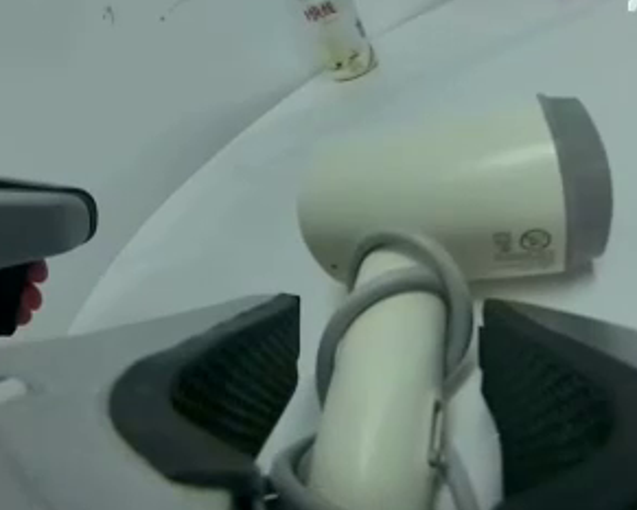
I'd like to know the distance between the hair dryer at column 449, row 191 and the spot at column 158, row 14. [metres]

0.439 metres

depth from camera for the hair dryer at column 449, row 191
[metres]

0.105 metres

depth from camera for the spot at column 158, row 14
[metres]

0.336 metres

